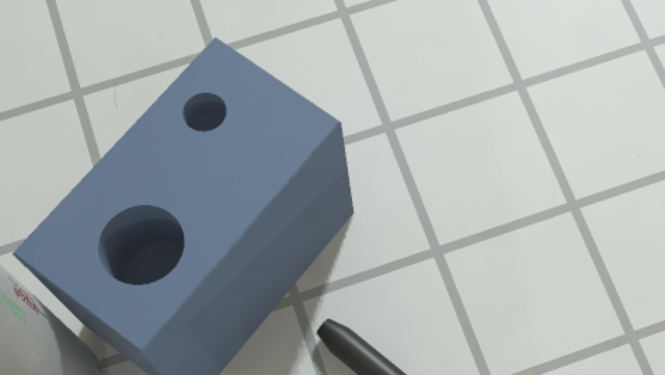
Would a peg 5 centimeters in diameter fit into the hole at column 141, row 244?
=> No.
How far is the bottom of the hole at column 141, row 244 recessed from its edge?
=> Around 3 centimeters.
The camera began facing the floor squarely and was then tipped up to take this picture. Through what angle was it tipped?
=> Around 25°.
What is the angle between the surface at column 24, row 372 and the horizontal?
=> Around 90°.
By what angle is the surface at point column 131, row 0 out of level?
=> Around 0°.
